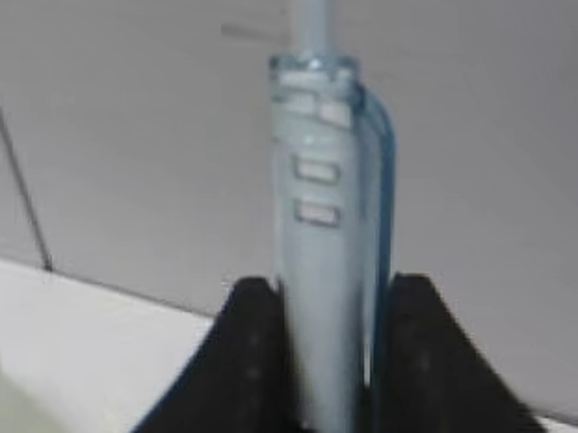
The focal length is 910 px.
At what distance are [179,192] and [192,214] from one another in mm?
13

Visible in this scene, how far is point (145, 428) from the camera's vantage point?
0.085 meters

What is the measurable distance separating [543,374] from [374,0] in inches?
6.95

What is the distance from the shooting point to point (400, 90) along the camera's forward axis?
319mm

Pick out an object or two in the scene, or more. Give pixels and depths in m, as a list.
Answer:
- pale blue pen (326,272): 0.107 m

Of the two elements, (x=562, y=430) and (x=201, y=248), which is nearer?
(x=562, y=430)

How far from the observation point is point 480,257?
13.91 inches

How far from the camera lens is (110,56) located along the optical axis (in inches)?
14.69

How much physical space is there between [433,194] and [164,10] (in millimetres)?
124

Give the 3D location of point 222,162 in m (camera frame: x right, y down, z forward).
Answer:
(-0.028, -0.023, 0.383)

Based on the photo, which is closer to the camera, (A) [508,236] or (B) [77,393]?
(A) [508,236]

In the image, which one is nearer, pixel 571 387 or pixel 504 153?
pixel 504 153

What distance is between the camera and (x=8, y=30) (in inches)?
15.37

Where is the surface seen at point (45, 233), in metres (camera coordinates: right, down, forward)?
(-0.123, 0.008, 0.473)

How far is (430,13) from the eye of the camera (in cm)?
29.5

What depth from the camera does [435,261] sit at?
14.38 inches

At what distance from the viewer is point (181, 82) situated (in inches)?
14.38

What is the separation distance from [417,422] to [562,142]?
234 millimetres
